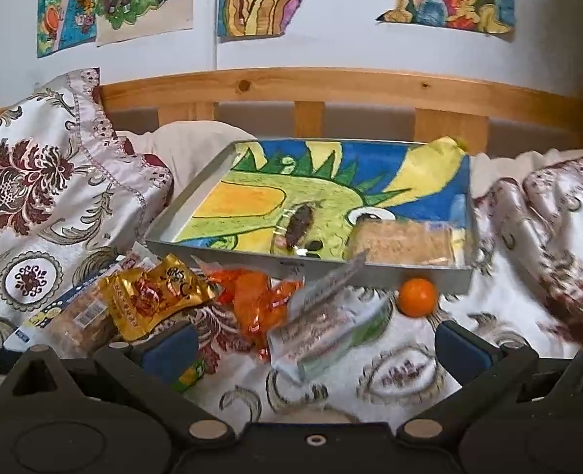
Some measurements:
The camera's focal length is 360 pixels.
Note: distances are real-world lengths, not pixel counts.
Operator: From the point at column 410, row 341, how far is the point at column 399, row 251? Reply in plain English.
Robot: Between the point at column 410, row 341 and the point at column 399, row 251, the distance is 10.2 centimeters.
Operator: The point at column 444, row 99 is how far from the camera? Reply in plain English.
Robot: The camera's distance to the point at column 444, row 99 comes out to 48.6 centimeters.
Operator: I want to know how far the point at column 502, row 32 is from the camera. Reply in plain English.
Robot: Measured from the camera, the point at column 502, row 32 is 46.6 centimeters away.
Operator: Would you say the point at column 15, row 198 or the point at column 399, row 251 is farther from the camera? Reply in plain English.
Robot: Of the two, the point at column 15, row 198 and the point at column 399, row 251, the farther is the point at column 15, row 198.
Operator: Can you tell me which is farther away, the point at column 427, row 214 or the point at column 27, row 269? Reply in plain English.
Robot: Of the point at column 427, row 214 and the point at column 27, row 269, the more remote from the camera is the point at column 427, row 214.
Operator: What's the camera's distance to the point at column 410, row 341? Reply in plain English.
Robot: The scene depth at the point at column 410, row 341 is 26.6 centimeters.
